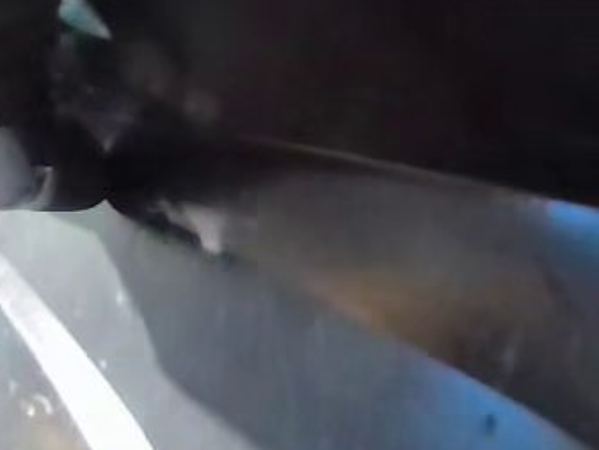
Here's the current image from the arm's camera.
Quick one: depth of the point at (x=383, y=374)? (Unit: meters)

Approximately 0.099 m.

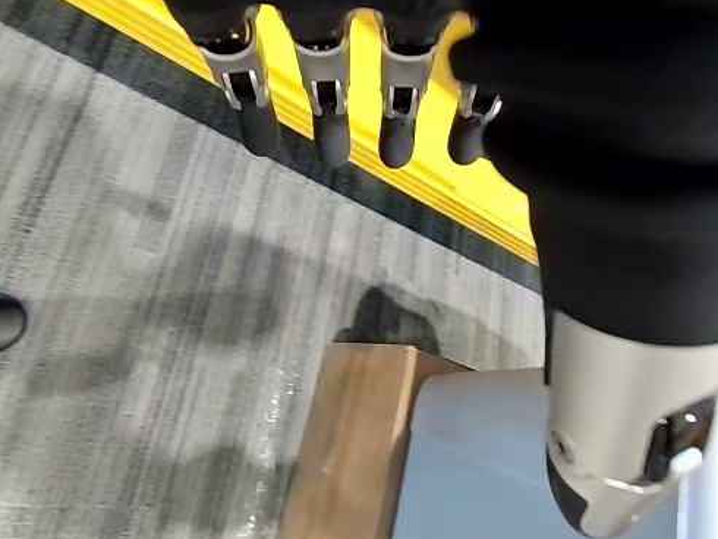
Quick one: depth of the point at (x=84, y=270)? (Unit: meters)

Approximately 0.493 m.

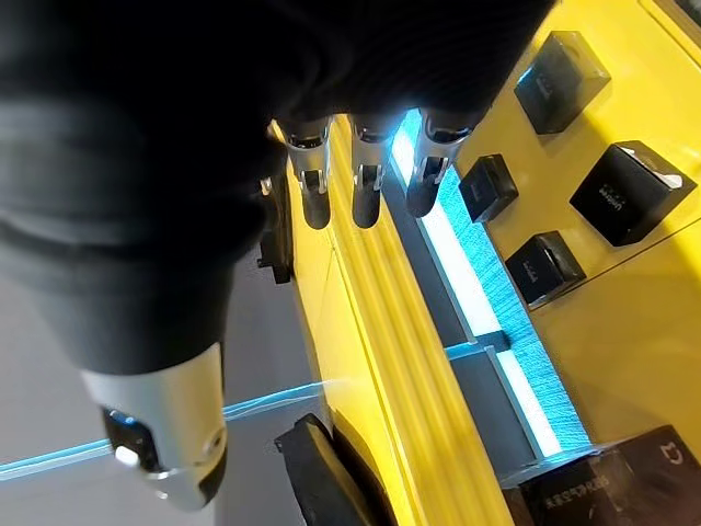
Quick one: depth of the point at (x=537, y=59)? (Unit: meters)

Approximately 0.495 m.

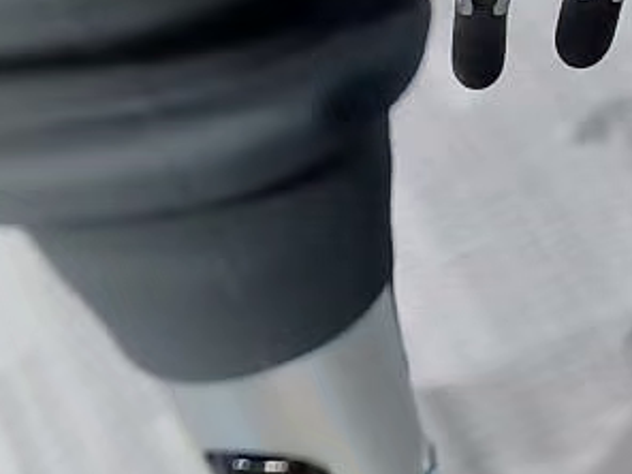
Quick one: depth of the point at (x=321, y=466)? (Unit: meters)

Approximately 0.095 m.

